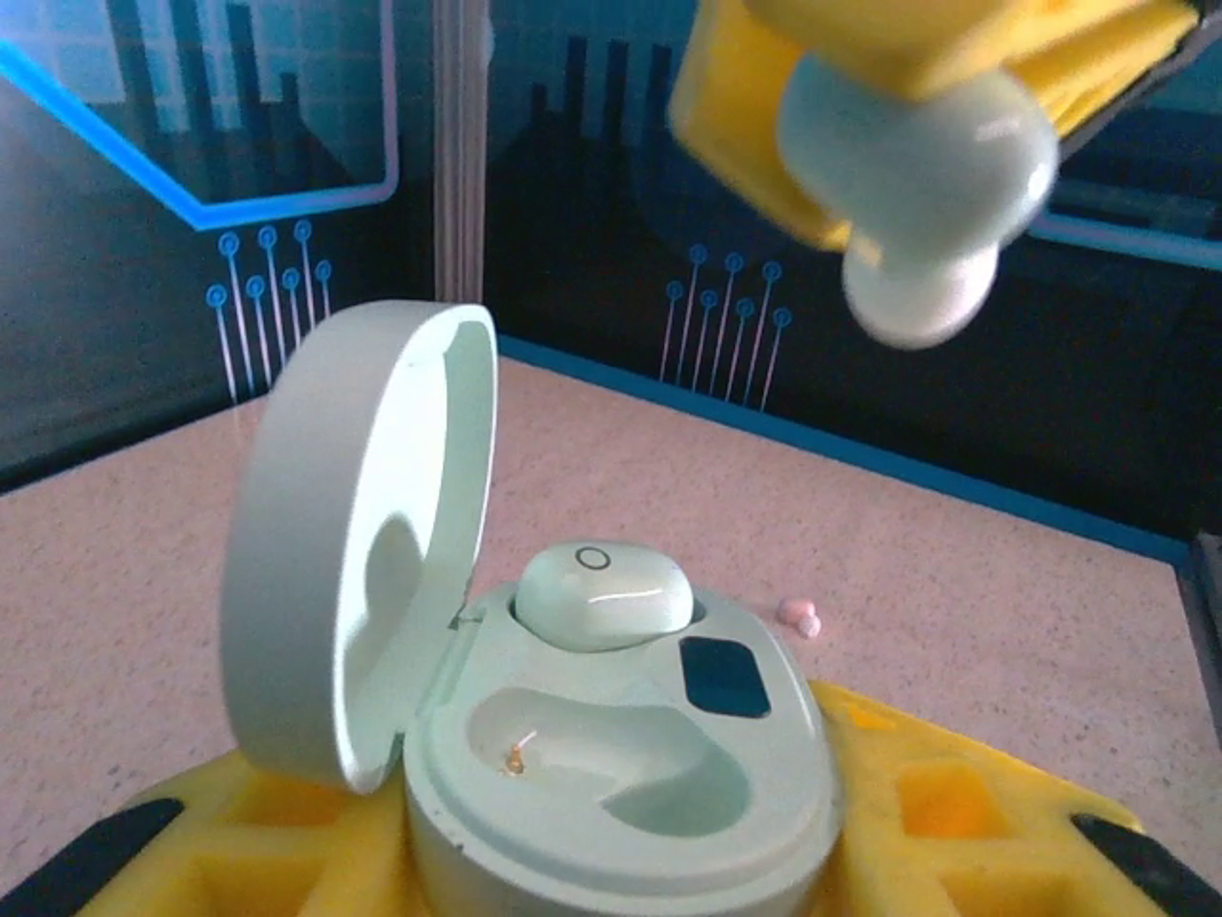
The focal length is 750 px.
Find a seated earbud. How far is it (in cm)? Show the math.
Pixel: (592, 597)
Opposite edges: (516, 597), (694, 597)
Size in pixels = 694 − 516 = 178 px
True size ≈ 2.1 cm
Distance = focal length × true size / size in pixels = 750 × 2.1 / 178 = 8.8 cm
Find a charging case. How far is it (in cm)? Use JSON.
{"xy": [673, 784], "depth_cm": 6.5}
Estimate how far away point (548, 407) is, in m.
0.674
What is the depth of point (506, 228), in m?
0.795
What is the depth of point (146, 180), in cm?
52.7
